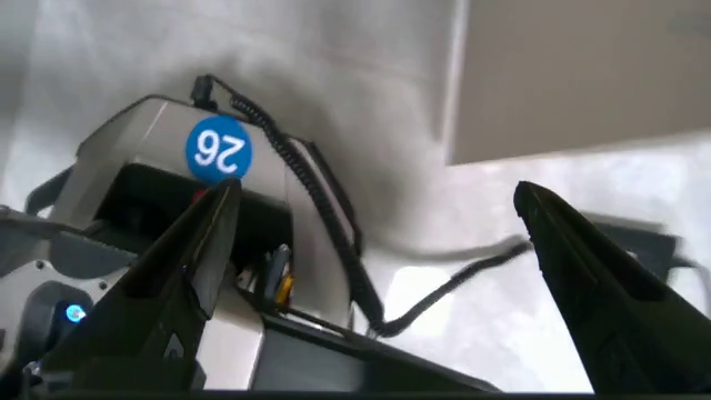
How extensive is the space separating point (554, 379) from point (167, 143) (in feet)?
2.68

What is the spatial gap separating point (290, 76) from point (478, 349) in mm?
661

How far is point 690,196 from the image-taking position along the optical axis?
2.234 ft

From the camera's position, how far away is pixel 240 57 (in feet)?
2.41

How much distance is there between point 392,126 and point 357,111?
0.249 feet

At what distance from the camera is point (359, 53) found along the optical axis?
71.9 centimetres

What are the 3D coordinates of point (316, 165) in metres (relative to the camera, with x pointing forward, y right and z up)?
(0.505, -0.051, 0.043)

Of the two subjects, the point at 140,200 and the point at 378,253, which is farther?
the point at 378,253

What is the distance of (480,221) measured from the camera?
70.2cm

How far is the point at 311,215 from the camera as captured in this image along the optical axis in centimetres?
50.6

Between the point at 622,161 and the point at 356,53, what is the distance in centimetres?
54.8

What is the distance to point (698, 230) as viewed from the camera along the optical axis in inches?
26.94

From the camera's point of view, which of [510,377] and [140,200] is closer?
[140,200]

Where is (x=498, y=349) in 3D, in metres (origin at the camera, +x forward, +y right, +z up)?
(0.717, 0.289, -0.304)

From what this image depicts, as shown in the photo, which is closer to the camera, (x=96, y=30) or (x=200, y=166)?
(x=200, y=166)

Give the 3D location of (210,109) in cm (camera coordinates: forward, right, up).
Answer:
(50.5, -19.7, 12.0)

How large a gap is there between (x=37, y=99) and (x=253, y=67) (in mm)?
491

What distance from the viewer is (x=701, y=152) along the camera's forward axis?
677mm

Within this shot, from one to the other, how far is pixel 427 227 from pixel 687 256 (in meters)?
0.50

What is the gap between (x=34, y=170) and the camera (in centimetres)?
79.1

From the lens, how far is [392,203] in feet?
2.36
